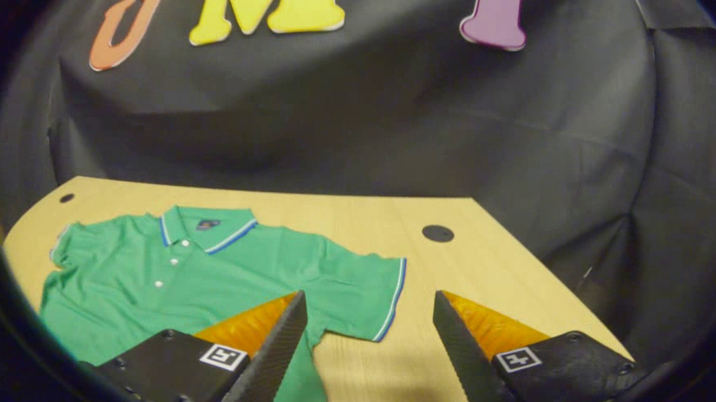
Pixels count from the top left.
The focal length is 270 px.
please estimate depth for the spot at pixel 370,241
Around 38.5 cm

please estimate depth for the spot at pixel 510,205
Around 51.1 cm

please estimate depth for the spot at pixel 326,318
Around 23.9 cm

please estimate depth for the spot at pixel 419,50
Around 37.6 cm

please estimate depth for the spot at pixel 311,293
Around 27.6 cm

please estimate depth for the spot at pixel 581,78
Around 32.8 cm

